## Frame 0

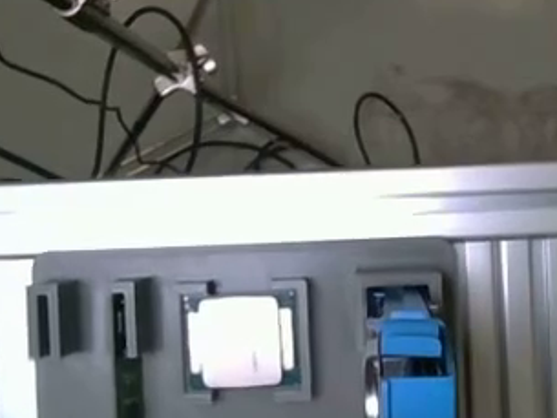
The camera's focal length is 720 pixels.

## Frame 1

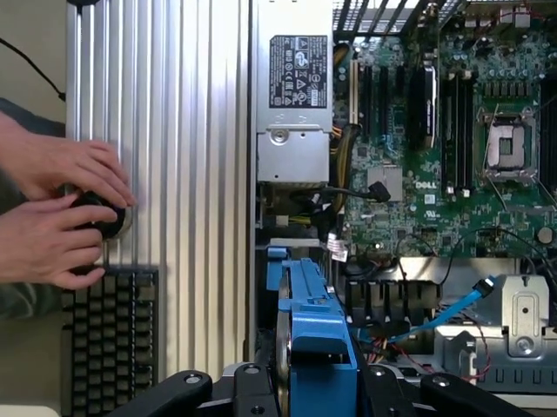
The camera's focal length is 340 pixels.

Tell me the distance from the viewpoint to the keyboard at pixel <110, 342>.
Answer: 442 mm
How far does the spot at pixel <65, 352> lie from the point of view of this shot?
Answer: 446 mm
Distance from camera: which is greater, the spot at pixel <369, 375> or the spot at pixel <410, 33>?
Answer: The spot at pixel <410, 33>
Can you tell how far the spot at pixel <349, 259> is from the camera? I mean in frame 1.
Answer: 451 mm
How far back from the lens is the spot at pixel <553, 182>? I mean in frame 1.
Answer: 436 mm
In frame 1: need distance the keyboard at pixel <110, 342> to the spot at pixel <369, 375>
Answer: 441 mm
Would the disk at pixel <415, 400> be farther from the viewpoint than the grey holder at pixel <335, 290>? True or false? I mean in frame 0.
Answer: False
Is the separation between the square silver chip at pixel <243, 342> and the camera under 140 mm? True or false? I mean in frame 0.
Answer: False
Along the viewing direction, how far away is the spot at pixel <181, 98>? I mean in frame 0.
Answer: 1160 mm
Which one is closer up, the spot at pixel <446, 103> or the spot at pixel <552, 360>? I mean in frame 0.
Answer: The spot at pixel <552, 360>
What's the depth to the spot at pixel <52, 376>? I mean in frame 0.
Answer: 364 mm
